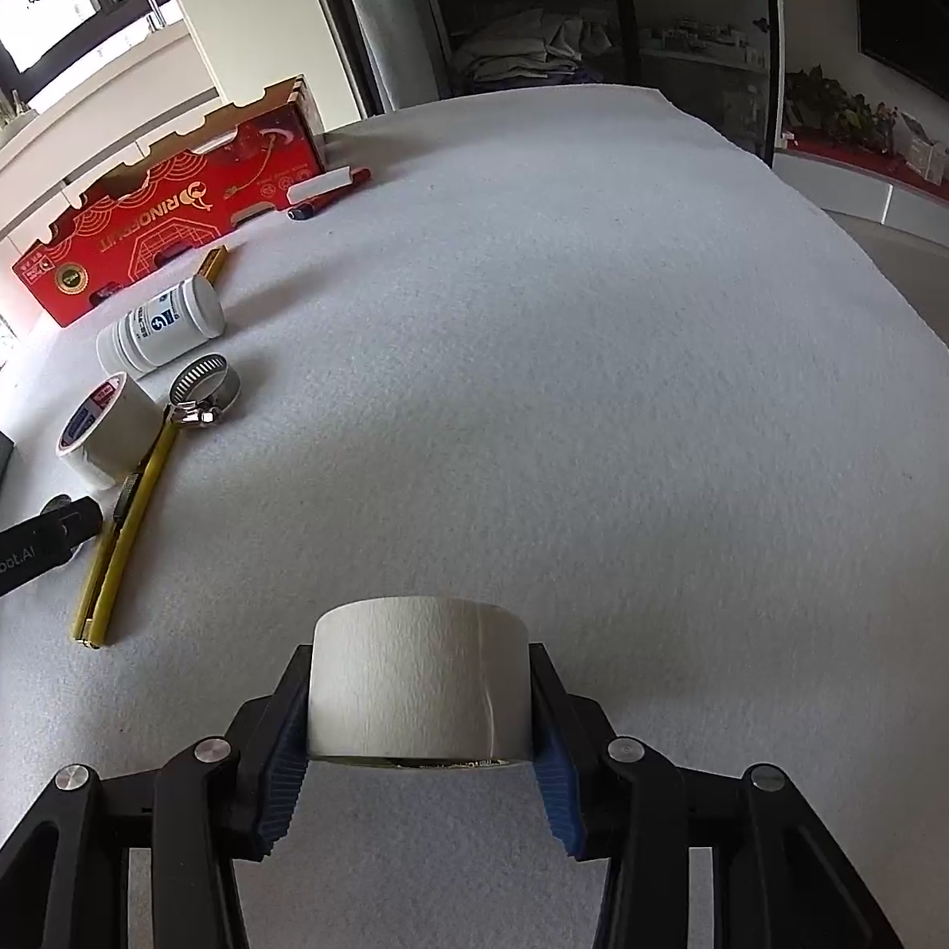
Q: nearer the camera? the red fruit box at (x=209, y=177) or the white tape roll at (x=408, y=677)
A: the white tape roll
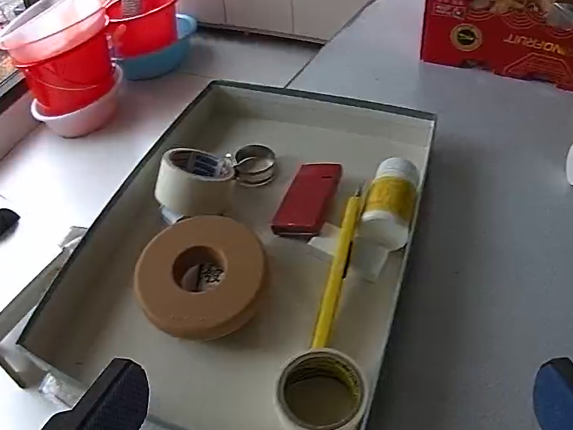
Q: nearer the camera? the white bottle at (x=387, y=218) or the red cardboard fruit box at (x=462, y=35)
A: the white bottle
